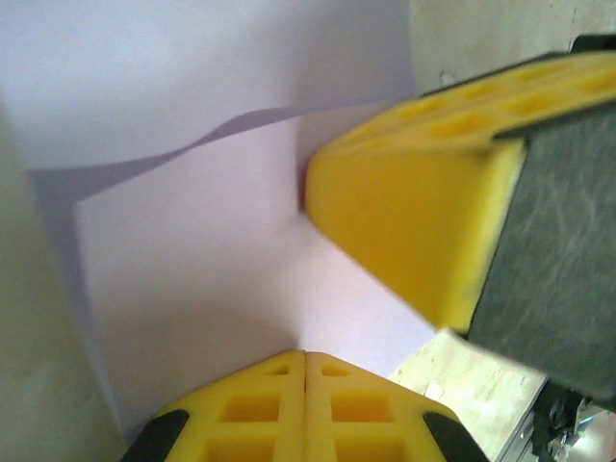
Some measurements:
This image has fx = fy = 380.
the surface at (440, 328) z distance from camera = 0.065m.
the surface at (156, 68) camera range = 0.061m.
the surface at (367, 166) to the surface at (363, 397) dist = 0.043m.
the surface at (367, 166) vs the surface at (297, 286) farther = The surface at (297, 286).
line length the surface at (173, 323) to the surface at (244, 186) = 0.030m.
